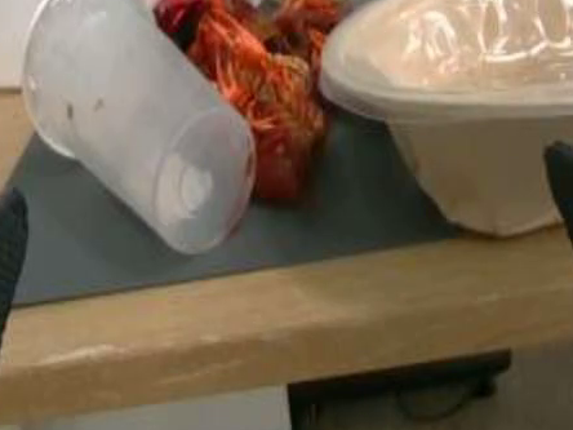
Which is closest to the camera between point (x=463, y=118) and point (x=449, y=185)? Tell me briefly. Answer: Point (x=463, y=118).
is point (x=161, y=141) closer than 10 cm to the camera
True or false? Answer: False.
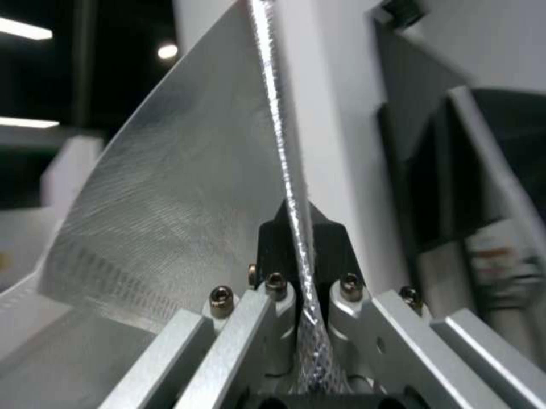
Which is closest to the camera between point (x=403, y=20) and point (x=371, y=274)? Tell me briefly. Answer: Point (x=371, y=274).
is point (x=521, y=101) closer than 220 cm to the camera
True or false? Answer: True.
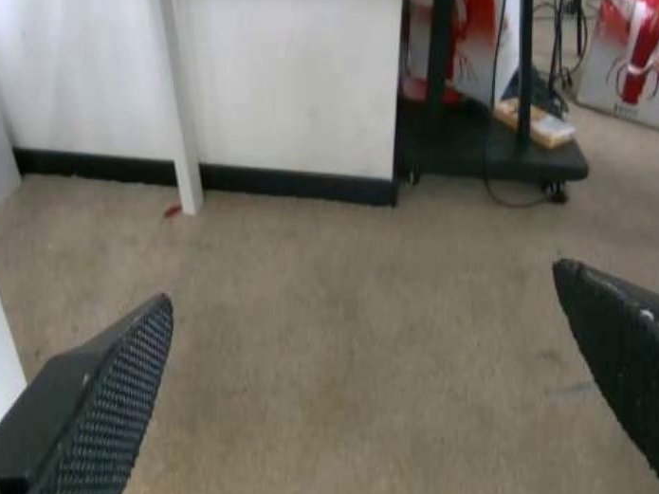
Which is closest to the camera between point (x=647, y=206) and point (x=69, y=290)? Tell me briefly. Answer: Point (x=69, y=290).
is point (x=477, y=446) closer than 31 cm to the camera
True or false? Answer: False.
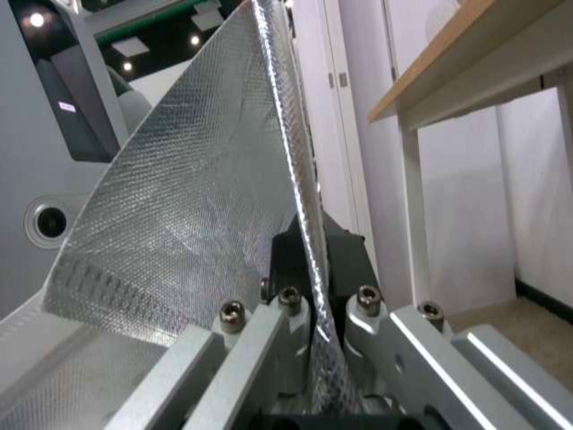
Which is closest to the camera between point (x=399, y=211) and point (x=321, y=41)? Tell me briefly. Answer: Point (x=321, y=41).
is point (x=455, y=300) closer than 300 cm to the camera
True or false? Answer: True.
